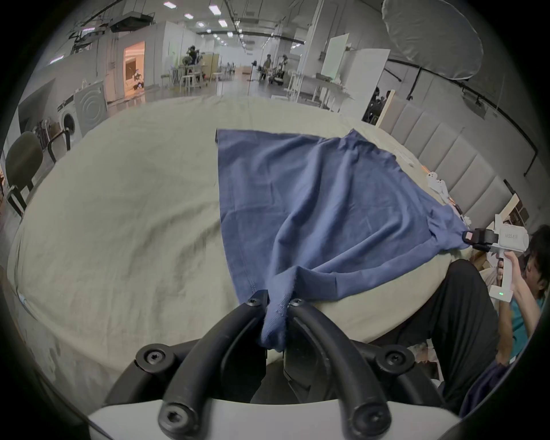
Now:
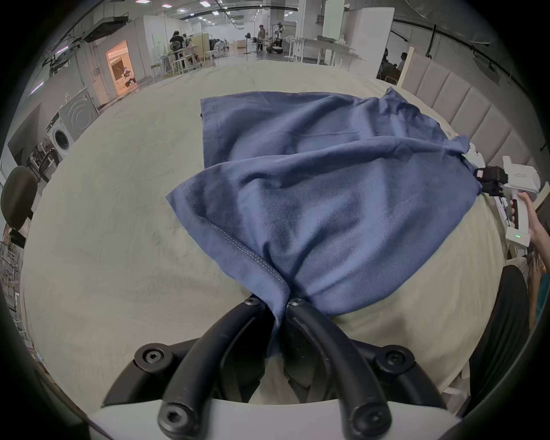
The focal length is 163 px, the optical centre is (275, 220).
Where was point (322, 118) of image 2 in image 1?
[289, 151]
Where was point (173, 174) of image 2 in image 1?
[200, 170]
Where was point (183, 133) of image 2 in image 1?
[204, 148]
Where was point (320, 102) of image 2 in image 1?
[291, 141]
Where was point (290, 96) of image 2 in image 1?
[272, 135]
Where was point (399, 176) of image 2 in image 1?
[330, 185]
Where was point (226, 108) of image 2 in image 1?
[233, 138]
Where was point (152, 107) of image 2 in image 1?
[175, 123]
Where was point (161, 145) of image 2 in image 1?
[189, 152]
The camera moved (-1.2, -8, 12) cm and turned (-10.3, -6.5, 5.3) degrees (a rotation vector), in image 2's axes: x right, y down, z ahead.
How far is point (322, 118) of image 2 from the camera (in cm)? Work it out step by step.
In image 1: (289, 151)
Lens distortion: too large to triangulate
Estimated depth ≈ 18.9 cm
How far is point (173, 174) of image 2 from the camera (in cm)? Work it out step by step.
In image 1: (200, 170)
Lens distortion: too large to triangulate
Estimated depth ≈ 13.9 cm
